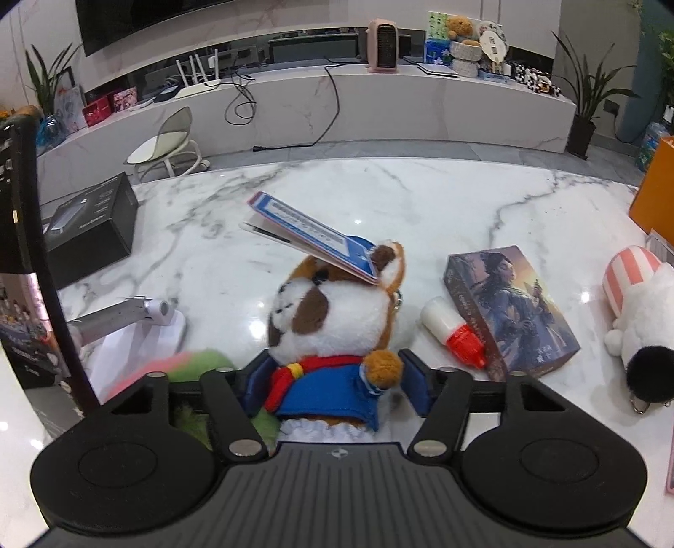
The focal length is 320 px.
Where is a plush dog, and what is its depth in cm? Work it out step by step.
Location: (331, 322)
Edge pixels: (268, 339), (388, 343)
Apparent size = sqrt((388 - 268)^2 + (343 - 339)^2) = 120 px
Physical size ≈ 5.0 cm
Depth = focal length * physical size / apparent size = 320 * 5.0 / 120 = 13.3 cm
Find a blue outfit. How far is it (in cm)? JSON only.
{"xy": [340, 390], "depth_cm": 10.8}
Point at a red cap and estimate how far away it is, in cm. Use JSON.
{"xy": [464, 343], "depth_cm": 16.1}
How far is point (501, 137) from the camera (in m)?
1.247
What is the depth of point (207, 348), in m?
0.183
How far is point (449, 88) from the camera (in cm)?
108.1
